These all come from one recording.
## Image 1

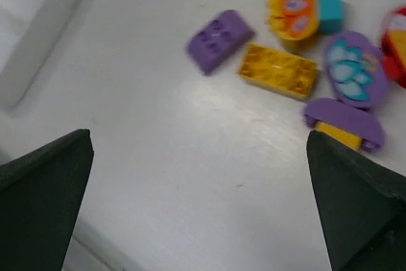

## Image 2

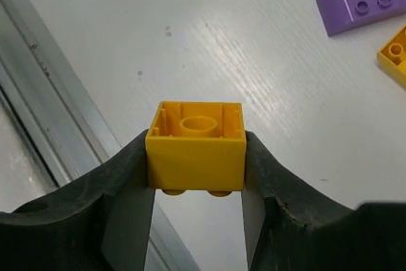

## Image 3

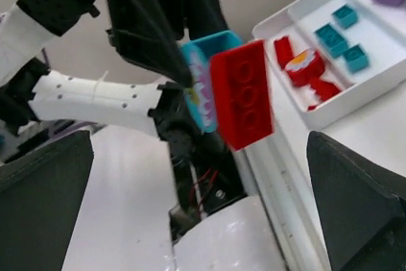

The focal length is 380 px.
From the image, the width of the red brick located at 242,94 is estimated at 3 cm.
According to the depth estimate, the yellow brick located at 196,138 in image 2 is 12 cm from the camera.
